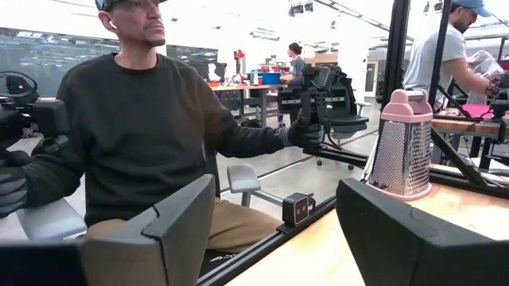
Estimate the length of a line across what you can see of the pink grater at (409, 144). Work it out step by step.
True size ≈ 11.3 cm
Edge pixels: (378, 144), (429, 145)
Size in the image = √((429 − 378)² + (145 − 144)²) = 51 px
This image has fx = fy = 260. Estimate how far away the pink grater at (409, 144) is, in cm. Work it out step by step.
Distance from the camera = focal length × true size / size in the image = 260 × 11.3 / 51 = 57.6 cm
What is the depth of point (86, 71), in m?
0.628
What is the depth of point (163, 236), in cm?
5.9
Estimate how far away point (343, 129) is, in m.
3.328
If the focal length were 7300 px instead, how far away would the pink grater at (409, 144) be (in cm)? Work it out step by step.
Distance from the camera = focal length × true size / size in the image = 7300 × 11.3 / 51 = 1617.5 cm
